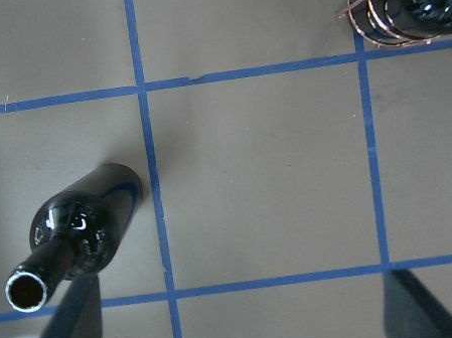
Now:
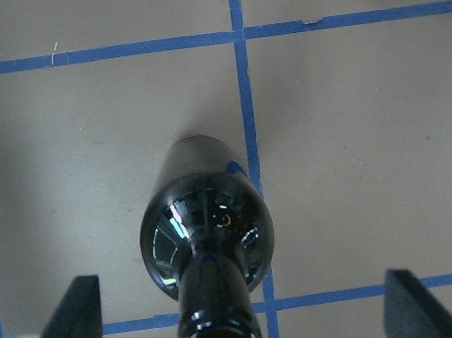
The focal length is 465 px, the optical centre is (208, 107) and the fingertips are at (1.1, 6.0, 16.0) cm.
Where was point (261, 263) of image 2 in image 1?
[106, 252]
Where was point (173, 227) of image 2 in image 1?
[48, 225]
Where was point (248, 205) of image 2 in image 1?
[101, 215]
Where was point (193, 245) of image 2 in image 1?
[52, 235]
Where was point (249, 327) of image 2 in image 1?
[45, 279]
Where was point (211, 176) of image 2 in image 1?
[81, 194]
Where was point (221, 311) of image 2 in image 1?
[34, 267]
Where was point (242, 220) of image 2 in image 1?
[93, 224]
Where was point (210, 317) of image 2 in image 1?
[26, 269]
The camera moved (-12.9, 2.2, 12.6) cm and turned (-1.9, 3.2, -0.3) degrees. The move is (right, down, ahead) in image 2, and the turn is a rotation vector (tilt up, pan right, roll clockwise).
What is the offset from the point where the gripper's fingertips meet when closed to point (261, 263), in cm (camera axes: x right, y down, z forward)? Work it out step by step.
Same point in image 1: (106, 252)
Lens distortion: small
With the camera's turn undone = (106, 252) rotated by (1.9, -3.2, 0.3) degrees = (79, 237)
Shift in x = 79 - 261 = -182 px
Pixels from centre = 79 - 208 = -129 px
Depth = (focal length × move right - pixels from centre × move ahead) / shift = (465 × (-12.9) - (-129) × 12.6) / (-182) = (-5998.5 - (-1625.4)) / (-182) = -4373.1 / (-182) = 24.0 cm
Right of the camera = (x - centre x) × depth / focal length = (261 - 208) × 24.0 / 465 = 2.7 cm
Down from the camera = (y - centre y) × depth / focal length = (263 - 107) × 24.0 / 465 = 8.1 cm
Offset = (right, down, depth) - fingertips = (2.7, 8.1, 24.0) - (1.1, 6.0, 16.0) = (1.6, 2.1, 8.0) cm
Between the fingers? no
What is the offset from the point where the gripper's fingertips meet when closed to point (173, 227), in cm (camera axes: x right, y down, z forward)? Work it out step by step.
Same point in image 1: (48, 225)
Lens distortion: small
With the camera's turn undone = (48, 225) rotated by (1.9, -3.2, 0.3) degrees = (19, 210)
Shift in x = 19 - 173 = -154 px
Pixels from centre = 19 - 208 = -189 px
Depth = (focal length × move right - pixels from centre × move ahead) / shift = (465 × (-12.9) - (-189) × 12.6) / (-154) = (-5998.5 - (-2381.4)) / (-154) = -3617.1 / (-154) = 23.5 cm
Right of the camera = (x - centre x) × depth / focal length = (173 - 208) × 23.5 / 465 = -1.8 cm
Down from the camera = (y - centre y) × depth / focal length = (227 - 107) × 23.5 / 465 = 6.1 cm
Offset = (right, down, depth) - fingertips = (-1.8, 6.1, 23.5) - (1.1, 6.0, 16.0) = (-2.9, 0.1, 7.5) cm
Between the fingers? no
